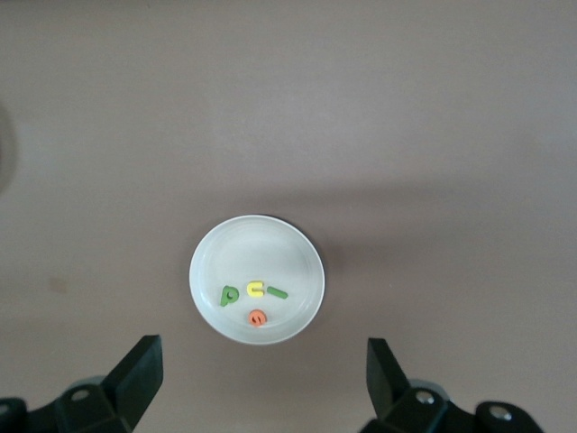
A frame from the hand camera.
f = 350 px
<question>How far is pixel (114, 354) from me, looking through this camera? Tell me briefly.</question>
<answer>About 57.4 cm.</answer>
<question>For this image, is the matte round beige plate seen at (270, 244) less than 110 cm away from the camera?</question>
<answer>Yes.</answer>
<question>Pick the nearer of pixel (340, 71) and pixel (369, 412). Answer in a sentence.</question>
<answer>Pixel (340, 71) is in front.</answer>
